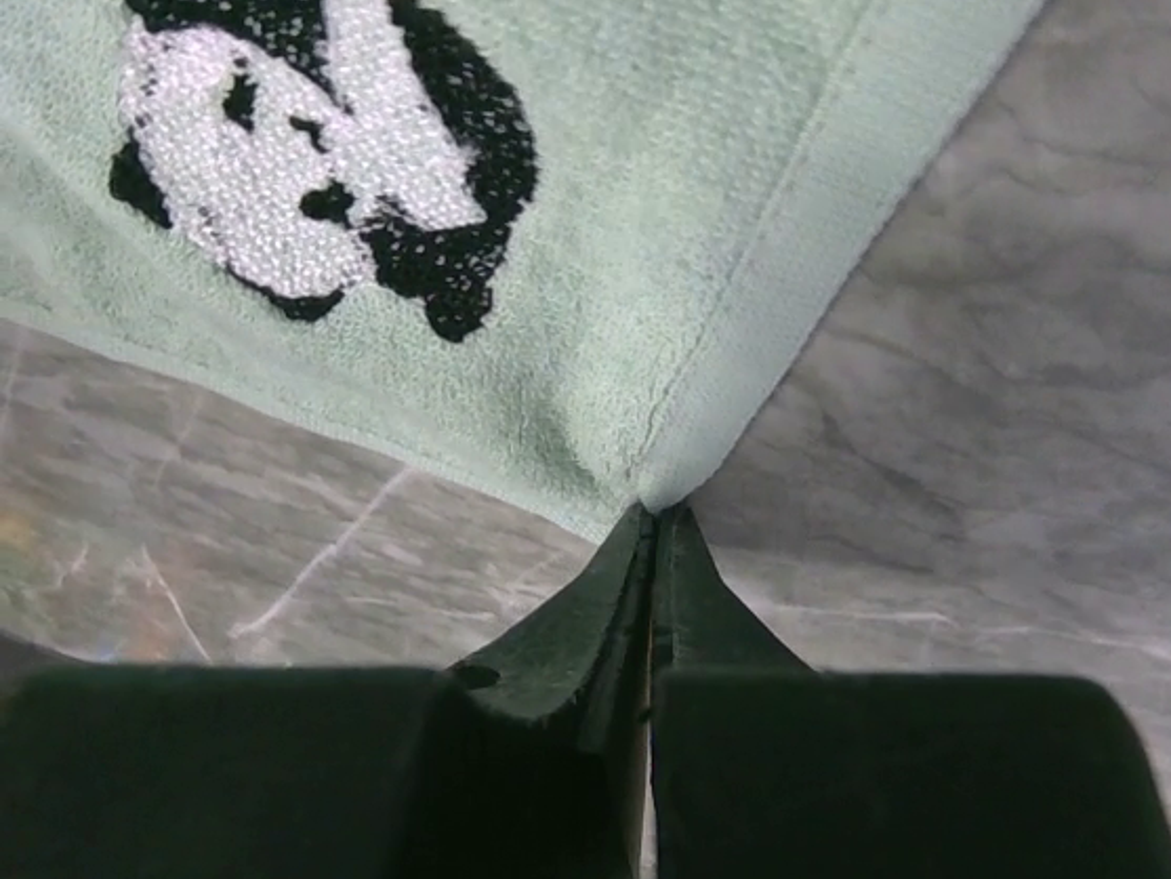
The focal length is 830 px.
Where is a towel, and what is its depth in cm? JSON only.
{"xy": [501, 205], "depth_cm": 10.8}
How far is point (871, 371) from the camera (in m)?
0.113
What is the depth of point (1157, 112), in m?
0.080
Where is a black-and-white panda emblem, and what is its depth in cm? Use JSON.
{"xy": [329, 141], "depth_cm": 10.6}
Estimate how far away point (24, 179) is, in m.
0.126
